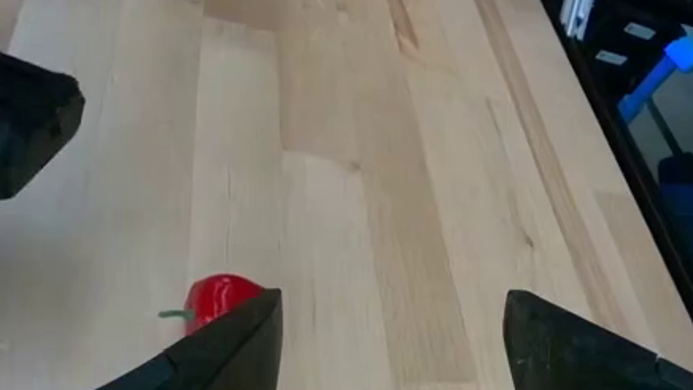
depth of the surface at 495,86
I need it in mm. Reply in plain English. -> The surface at 495,86 is at a depth of 403 mm.
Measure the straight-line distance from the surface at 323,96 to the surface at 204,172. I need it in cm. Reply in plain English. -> Between the surface at 323,96 and the surface at 204,172, the distance is 10.0 cm.
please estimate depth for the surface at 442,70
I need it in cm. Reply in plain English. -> The camera is separated from the surface at 442,70 by 38.9 cm.
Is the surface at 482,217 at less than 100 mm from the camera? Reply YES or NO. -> NO.
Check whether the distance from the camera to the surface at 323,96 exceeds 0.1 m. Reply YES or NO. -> YES.
